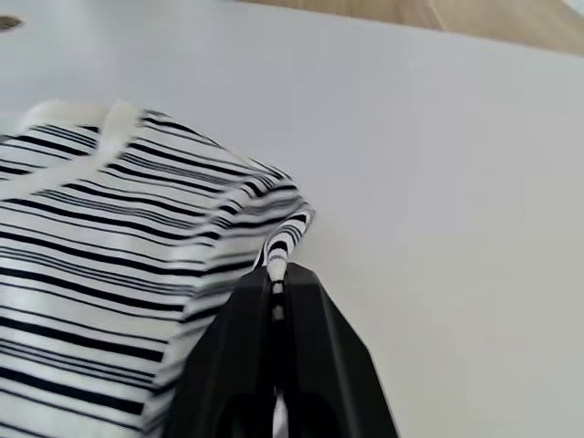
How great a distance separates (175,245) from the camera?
0.391 feet

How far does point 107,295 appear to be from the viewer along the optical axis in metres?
0.108

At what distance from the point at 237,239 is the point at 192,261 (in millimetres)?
21

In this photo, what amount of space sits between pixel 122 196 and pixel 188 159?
0.037 m

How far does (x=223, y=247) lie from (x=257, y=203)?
1.12 inches

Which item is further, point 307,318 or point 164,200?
point 164,200

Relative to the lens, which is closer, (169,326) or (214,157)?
(169,326)

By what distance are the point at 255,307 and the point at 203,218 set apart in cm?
7.1

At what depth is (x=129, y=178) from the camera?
0.453ft

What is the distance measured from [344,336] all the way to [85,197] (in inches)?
5.35

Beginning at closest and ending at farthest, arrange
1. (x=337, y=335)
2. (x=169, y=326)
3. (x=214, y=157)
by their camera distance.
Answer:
1. (x=337, y=335)
2. (x=169, y=326)
3. (x=214, y=157)

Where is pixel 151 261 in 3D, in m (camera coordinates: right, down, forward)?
(-0.058, 0.010, 0.116)

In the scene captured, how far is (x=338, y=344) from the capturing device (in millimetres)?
61

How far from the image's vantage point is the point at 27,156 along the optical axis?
0.152m

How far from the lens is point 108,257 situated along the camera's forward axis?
0.382 feet

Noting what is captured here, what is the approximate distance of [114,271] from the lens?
11.3 cm

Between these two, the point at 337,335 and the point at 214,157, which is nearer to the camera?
the point at 337,335

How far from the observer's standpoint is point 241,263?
11.5cm

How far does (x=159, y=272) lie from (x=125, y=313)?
19 mm

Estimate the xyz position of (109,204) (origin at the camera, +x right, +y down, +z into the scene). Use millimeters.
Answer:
(-84, -16, 130)

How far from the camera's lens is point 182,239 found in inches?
4.79

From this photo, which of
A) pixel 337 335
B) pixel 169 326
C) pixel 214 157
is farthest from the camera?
pixel 214 157

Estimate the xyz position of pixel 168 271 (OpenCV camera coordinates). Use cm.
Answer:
(-5.0, 1.3, 11.3)
